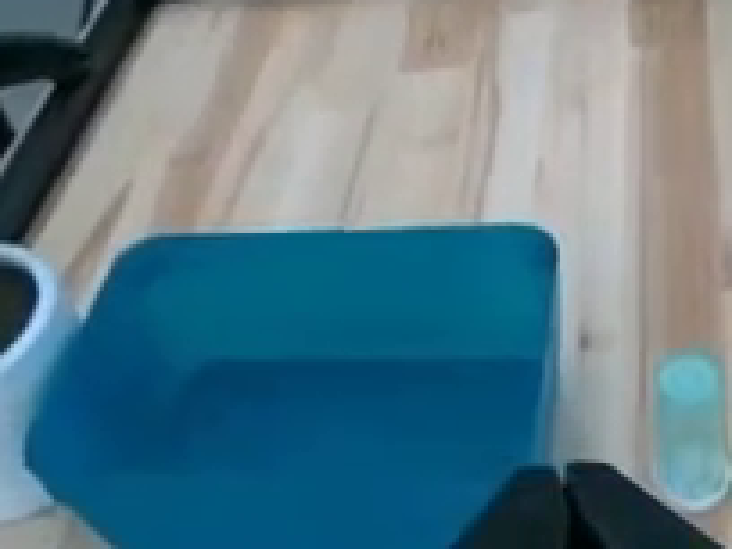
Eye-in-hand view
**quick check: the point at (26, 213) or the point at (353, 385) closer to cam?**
point at (353, 385)

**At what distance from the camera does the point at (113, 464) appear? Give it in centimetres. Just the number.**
46.3

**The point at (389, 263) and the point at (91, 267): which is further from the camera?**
point at (91, 267)

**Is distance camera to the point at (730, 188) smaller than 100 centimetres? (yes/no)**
yes

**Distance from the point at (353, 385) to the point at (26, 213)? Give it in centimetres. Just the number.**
24.0

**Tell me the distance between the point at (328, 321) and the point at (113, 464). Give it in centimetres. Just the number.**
10.5

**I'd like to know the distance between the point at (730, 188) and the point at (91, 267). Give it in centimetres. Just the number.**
31.6

